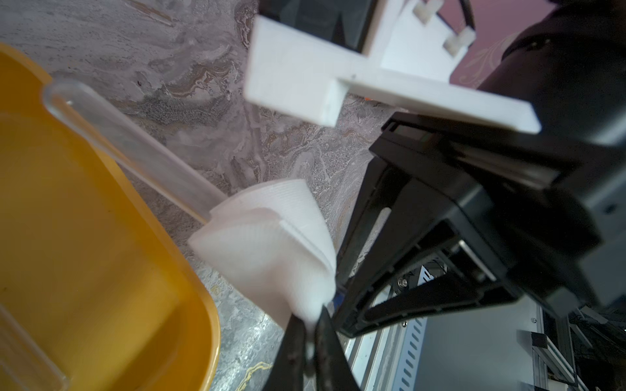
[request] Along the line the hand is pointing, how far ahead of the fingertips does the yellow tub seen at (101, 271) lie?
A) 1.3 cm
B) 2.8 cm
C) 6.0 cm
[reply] C)
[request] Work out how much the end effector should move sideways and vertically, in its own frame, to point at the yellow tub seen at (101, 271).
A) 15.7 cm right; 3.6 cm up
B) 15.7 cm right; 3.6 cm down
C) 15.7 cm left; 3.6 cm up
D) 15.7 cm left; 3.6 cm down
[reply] D)
